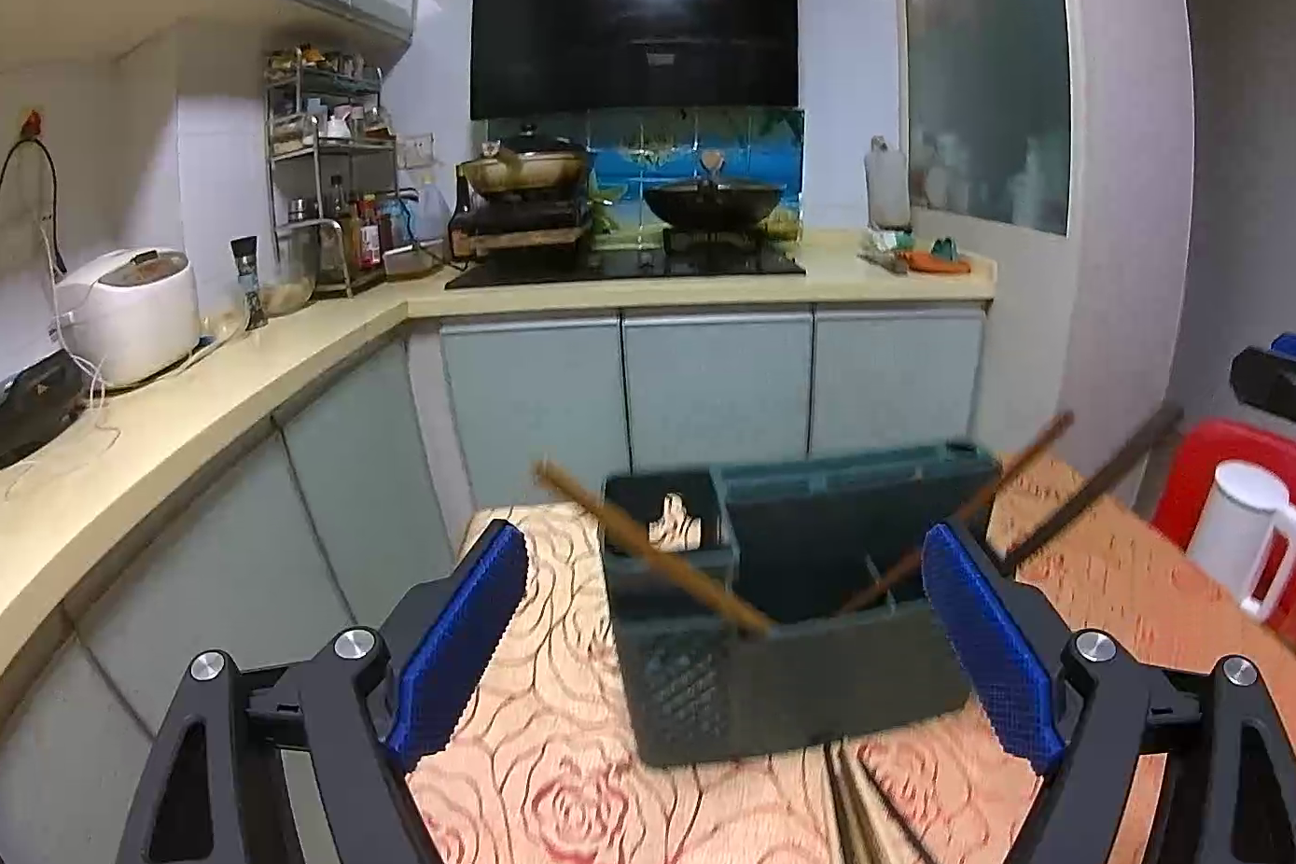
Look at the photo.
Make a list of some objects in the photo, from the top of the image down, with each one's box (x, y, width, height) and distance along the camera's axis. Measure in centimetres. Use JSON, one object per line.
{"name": "metal cooking pot", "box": [461, 127, 129, 69], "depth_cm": 109.6}
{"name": "black wok", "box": [644, 179, 138, 54], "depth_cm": 113.4}
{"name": "black gas stove", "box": [446, 230, 358, 59], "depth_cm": 130.2}
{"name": "wooden chopstick", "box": [1001, 403, 182, 175], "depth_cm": 21.8}
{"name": "dark green plastic basket", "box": [603, 445, 396, 322], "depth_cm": 27.6}
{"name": "wooden chopstick", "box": [533, 461, 241, 173], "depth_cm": 17.8}

